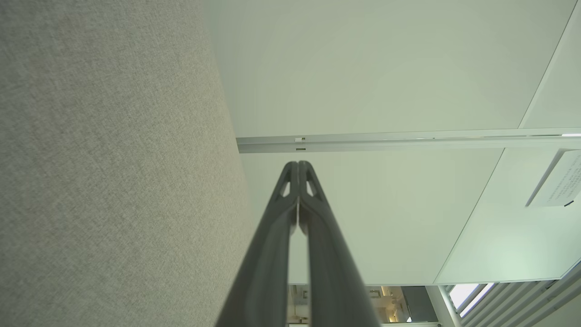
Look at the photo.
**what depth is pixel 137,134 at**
Roughly 18.6 centimetres

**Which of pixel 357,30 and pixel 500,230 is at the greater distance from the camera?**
Pixel 500,230

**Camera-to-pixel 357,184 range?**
Roughly 90.9 centimetres

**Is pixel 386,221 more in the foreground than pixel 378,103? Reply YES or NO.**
NO

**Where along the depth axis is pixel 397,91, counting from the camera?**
Roughly 69.5 centimetres

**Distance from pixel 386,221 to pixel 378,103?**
Roughly 58.8 centimetres

